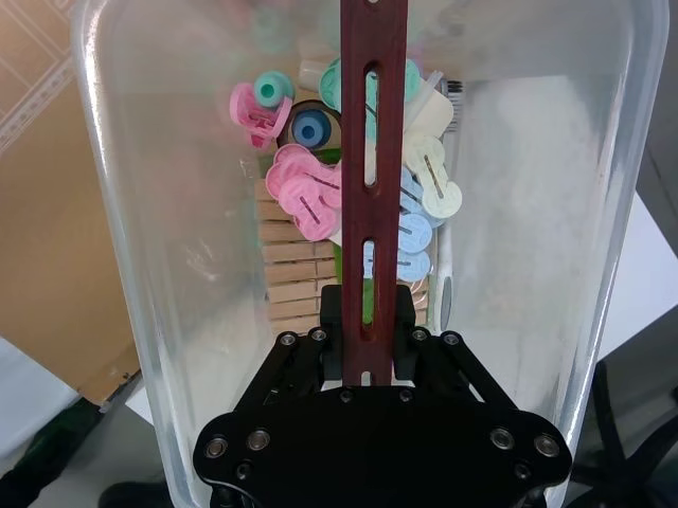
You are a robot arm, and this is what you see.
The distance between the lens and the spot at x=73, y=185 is 372 mm.
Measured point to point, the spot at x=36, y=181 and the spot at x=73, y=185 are 31 mm apart.
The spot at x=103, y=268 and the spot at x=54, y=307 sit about 66 mm from each other.
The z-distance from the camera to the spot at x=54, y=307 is 407 mm.
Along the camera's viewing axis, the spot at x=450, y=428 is 110 mm out.
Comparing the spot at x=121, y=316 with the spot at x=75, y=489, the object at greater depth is the spot at x=75, y=489.
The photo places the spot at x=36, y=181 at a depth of 367 mm.
